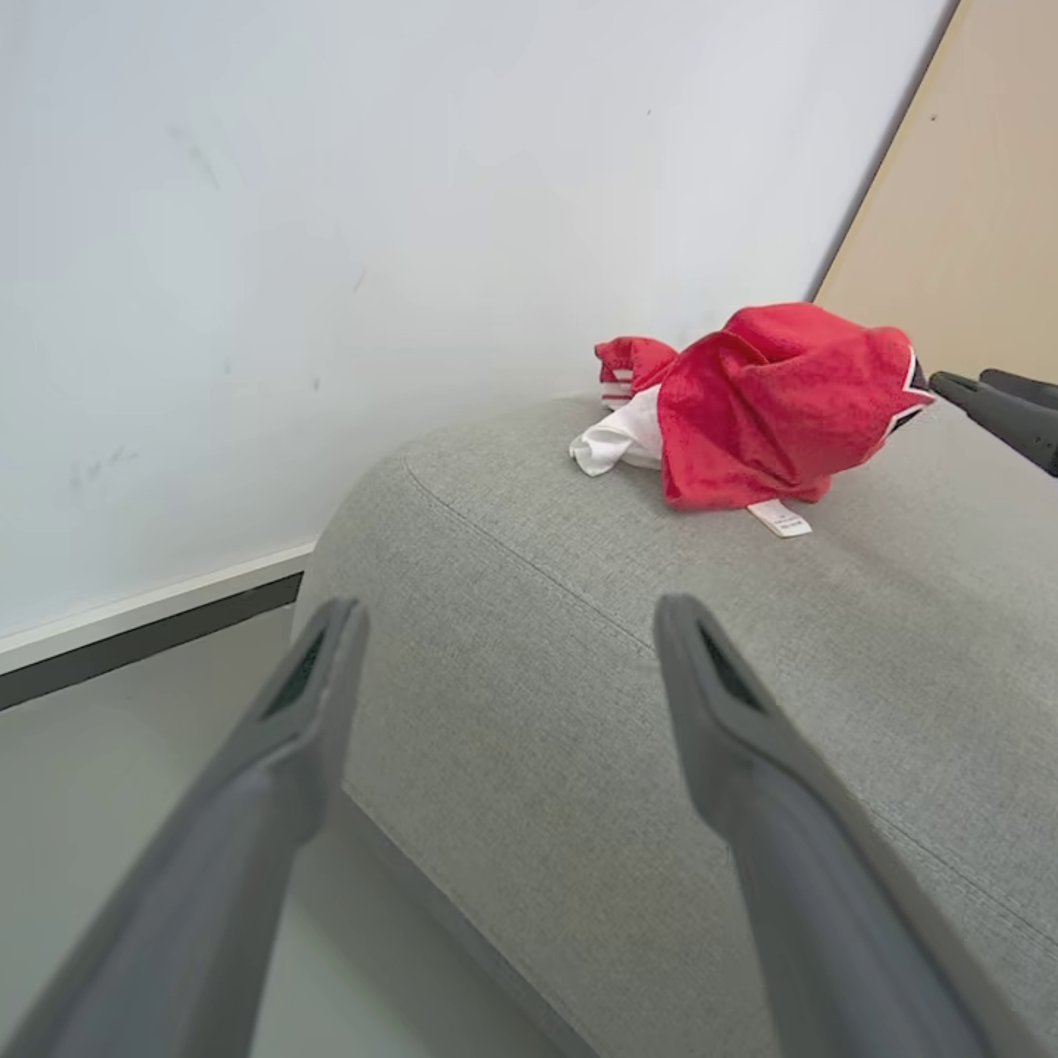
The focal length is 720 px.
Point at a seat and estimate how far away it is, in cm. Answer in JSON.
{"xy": [875, 707], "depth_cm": 33.3}
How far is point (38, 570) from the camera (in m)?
0.556
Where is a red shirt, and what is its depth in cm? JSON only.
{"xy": [773, 403], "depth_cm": 40.5}
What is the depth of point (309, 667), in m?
0.094
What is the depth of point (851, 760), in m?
0.317
